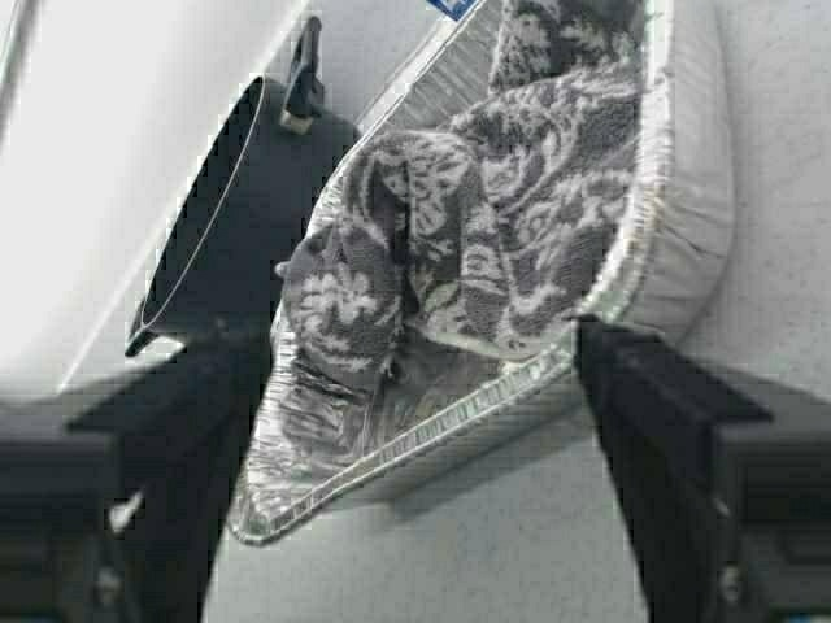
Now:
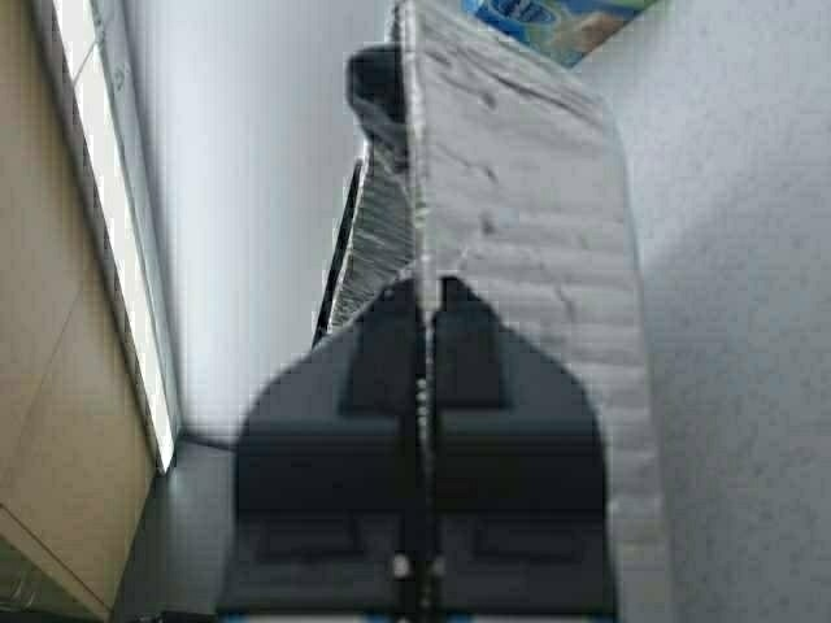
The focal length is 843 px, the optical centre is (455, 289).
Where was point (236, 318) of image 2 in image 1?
[55, 246]
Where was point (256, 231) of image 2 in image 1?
[126, 149]
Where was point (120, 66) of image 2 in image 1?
out of view
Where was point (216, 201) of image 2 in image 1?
[97, 107]
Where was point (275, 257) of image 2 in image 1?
[133, 182]
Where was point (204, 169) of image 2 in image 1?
[102, 68]
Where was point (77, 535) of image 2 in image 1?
out of view
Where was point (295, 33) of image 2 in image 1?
out of view
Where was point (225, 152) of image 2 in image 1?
[133, 55]
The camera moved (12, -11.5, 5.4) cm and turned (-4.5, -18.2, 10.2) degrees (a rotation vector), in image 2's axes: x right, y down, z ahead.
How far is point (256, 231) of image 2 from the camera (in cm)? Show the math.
Match in image 1: (126, 149)
Lens distortion: small
Without the rotation = (126, 149) rotated by (4.5, 18.2, -10.2) degrees = (382, 127)
Shift in x = 382 - 256 = 126 px
Pixels from centre = 382 - 455 = -73 px
Depth = (focal length * move right - pixels from centre * move ahead) / shift = (843 * 12 - (-73) * 5.4) / 126 = (10116 - (-394.2)) / 126 = 10510.2 / 126 = 83.4 cm
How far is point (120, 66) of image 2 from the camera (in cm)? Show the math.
Match in image 1: out of view, so can't triangulate
Estimated depth ≈ 64.8 cm
